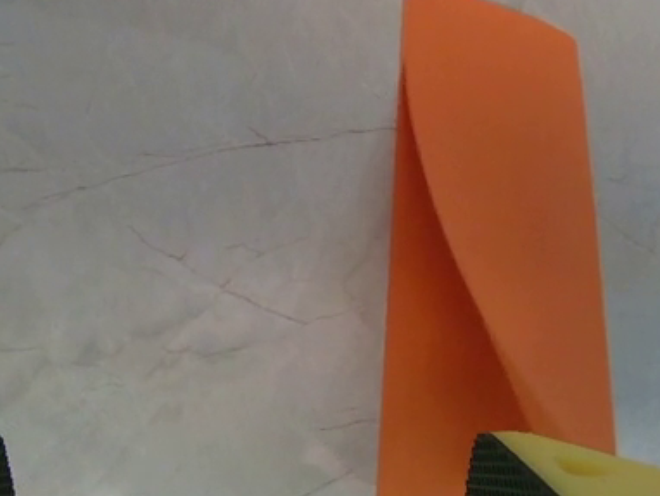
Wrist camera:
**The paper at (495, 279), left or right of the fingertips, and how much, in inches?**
right: 3.7 inches

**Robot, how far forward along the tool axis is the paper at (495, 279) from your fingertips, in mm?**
137 millimetres

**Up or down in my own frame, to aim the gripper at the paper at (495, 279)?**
down

